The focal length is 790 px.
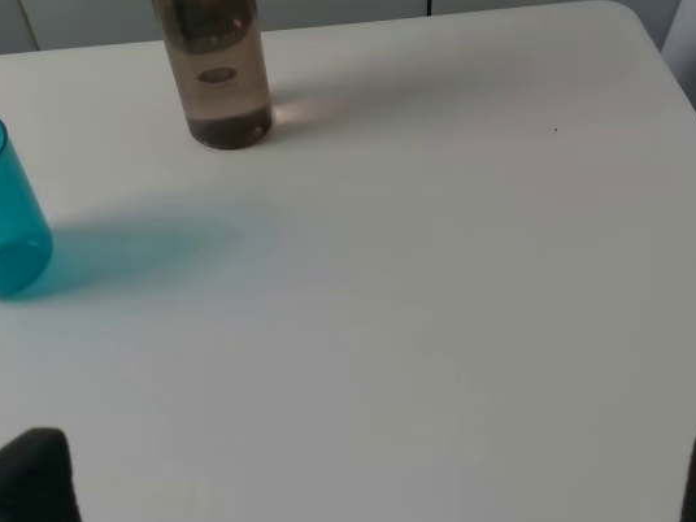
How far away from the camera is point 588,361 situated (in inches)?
15.00

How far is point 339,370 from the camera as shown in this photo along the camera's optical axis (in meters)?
0.385

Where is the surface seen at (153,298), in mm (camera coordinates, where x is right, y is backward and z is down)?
(-104, -425, 20)

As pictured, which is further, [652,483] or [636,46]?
[636,46]

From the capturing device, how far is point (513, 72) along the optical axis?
21.76 inches

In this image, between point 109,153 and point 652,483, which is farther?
point 109,153

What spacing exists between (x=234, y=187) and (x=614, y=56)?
0.286 metres

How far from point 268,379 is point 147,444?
62mm

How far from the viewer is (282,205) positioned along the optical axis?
470 millimetres

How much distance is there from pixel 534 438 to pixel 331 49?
0.341 meters

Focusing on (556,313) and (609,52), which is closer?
(556,313)

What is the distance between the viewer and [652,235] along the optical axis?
437 millimetres

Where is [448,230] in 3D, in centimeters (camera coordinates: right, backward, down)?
(5.7, -44.8, -1.7)

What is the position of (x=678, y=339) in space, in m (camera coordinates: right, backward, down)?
(0.161, -0.388, 0.038)

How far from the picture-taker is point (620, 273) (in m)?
0.419

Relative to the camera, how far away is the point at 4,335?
0.414m

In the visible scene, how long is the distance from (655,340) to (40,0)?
1.910 feet

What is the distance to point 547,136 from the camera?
50.1 centimetres

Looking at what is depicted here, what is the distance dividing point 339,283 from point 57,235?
17.0cm

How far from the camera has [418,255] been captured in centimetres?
43.6

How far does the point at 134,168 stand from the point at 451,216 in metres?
0.203
